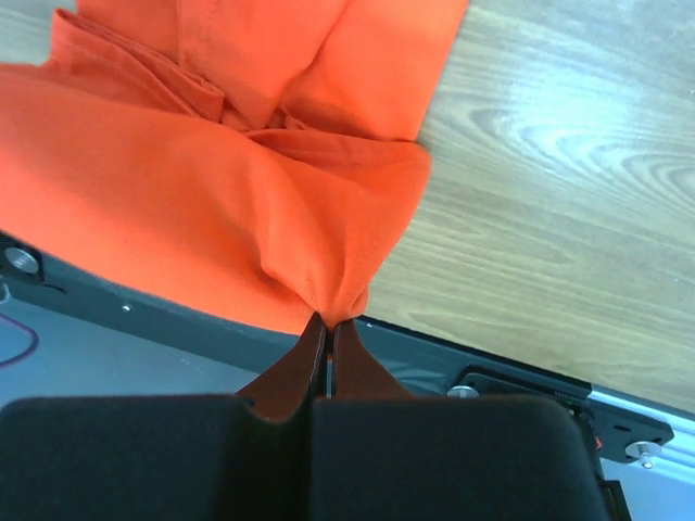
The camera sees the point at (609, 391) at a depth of 37 centimeters.
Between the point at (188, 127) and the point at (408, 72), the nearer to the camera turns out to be the point at (188, 127).
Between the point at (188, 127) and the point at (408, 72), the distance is 12 centimeters.
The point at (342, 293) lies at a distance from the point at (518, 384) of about 31 centimeters.
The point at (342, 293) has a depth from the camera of 14 centimeters.
